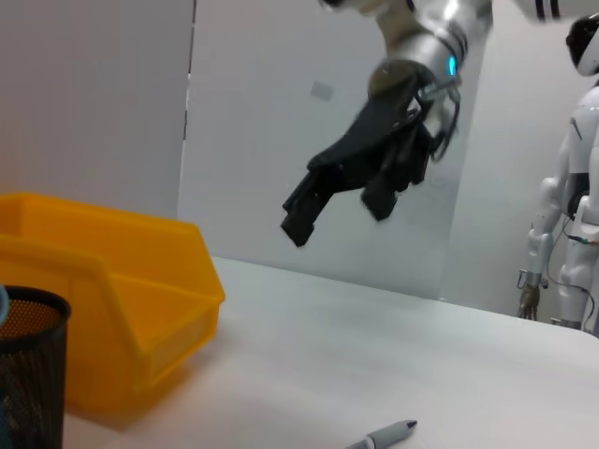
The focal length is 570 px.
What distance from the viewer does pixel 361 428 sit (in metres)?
0.438

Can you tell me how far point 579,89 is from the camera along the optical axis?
2.284 metres

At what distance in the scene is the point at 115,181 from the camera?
698 mm

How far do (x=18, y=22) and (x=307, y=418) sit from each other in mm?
421

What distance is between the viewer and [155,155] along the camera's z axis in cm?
77.8

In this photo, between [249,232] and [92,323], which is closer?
[92,323]

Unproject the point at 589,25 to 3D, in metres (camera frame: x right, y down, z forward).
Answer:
(0.962, -0.654, 1.864)

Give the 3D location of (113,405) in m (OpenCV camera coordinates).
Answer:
(-0.124, 0.125, 0.400)

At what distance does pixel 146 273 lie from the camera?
51.7cm

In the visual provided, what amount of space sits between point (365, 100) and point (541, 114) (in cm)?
183.6

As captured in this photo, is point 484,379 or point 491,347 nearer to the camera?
point 484,379

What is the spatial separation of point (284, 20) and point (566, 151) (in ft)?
5.207

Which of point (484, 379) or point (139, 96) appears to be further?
point (139, 96)

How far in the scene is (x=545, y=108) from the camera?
233.4 centimetres

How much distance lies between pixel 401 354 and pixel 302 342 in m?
0.103

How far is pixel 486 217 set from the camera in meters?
2.471

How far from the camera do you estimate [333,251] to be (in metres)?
0.824

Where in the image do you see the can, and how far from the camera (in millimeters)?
(34,388), 300 millimeters
